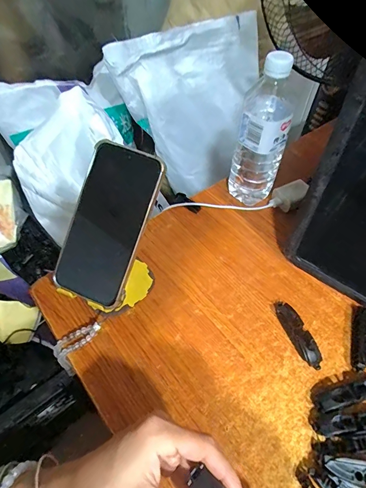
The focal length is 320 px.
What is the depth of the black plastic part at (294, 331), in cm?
38.1
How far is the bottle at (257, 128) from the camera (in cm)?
45.9
